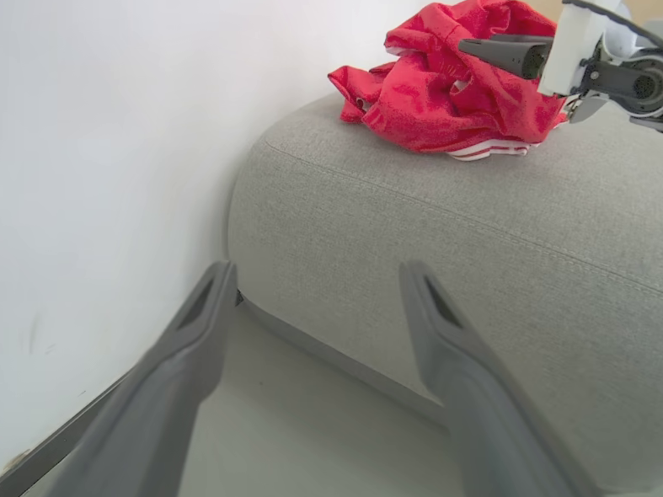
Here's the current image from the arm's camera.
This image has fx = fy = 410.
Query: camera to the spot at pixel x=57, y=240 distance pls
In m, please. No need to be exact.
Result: Approximately 0.38 meters
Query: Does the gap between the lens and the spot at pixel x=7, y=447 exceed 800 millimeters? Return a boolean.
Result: False
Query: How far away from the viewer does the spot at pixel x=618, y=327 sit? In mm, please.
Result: Approximately 342 millimeters
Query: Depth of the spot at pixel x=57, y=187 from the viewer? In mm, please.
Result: Approximately 354 millimeters
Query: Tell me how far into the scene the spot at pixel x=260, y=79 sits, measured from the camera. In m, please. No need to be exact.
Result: Approximately 0.53 meters
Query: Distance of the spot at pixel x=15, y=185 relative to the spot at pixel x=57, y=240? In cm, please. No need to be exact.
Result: Approximately 7 centimeters
